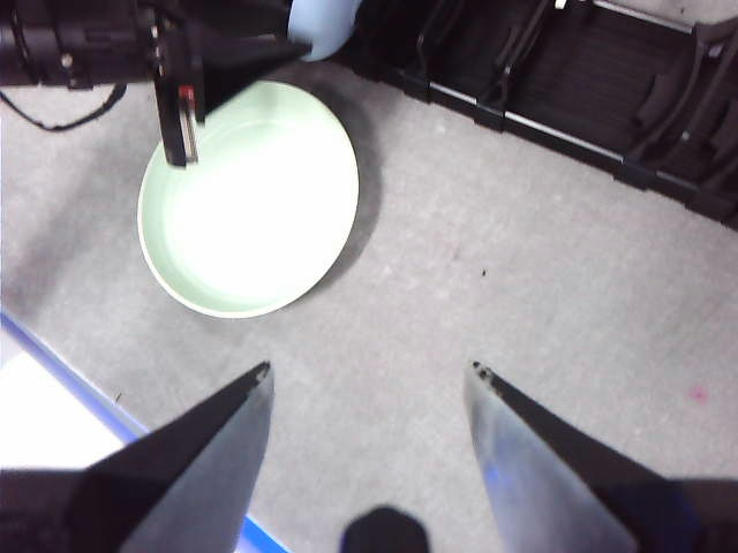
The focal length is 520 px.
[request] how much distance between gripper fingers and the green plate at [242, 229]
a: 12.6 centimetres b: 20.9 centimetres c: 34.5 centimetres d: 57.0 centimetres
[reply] c
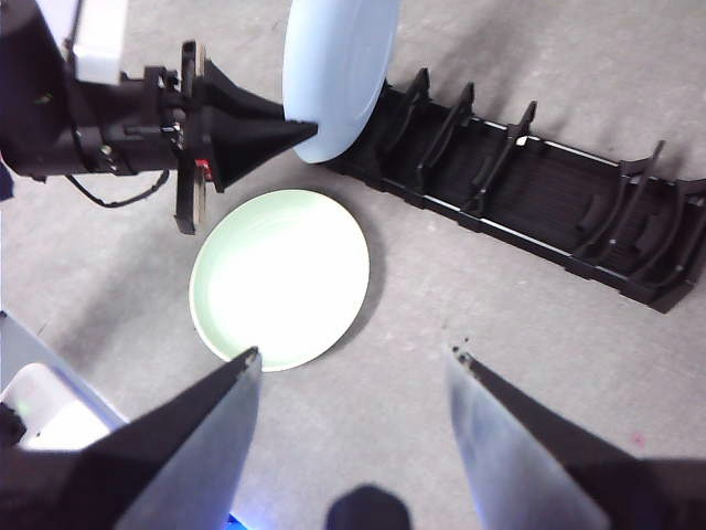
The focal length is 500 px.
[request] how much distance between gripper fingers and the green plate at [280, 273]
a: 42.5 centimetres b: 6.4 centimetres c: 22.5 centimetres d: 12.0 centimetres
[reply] a
